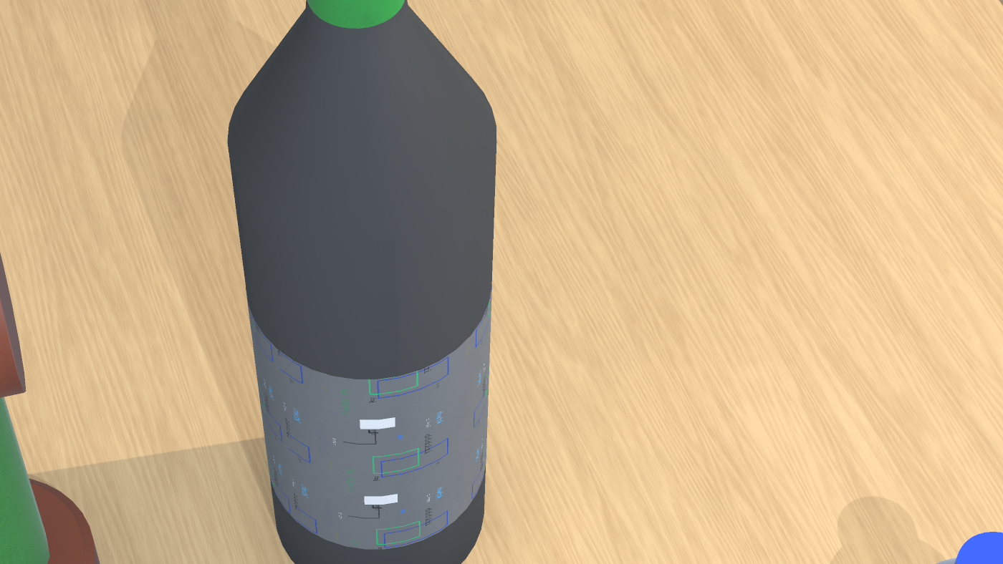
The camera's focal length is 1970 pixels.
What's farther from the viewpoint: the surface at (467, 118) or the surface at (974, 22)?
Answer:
the surface at (974, 22)
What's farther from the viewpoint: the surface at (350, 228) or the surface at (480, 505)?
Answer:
the surface at (480, 505)
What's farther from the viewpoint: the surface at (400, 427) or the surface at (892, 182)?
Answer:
the surface at (892, 182)
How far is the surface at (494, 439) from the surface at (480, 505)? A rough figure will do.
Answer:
about 53 mm
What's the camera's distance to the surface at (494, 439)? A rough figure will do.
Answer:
about 850 mm
